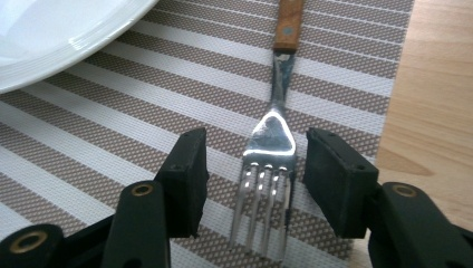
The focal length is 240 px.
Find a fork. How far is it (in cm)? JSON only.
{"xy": [268, 173], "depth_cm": 9.7}
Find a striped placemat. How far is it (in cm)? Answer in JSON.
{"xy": [94, 123], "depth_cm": 13.5}
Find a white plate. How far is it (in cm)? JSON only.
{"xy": [55, 30], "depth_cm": 16.5}
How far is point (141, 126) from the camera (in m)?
0.129
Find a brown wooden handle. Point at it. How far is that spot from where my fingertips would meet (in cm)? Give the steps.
Where the fingertips would meet: pixel (255, 152), depth ≈ 11.2 cm
Brown wooden handle: pixel (289, 19), depth ≈ 13.9 cm
Ahead = object depth - fingertip depth = 13.9 - 11.2 = 2.7 cm
Right of the fingertips ≈ 2.2 cm
Down from the fingertips ≈ -7.5 cm
Total distance = √(ahead² + right² + down²) = √(2.7² + 2.2² + (-7.5)²) = 8.3 cm
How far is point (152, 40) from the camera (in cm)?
15.6
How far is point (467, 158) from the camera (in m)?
0.101
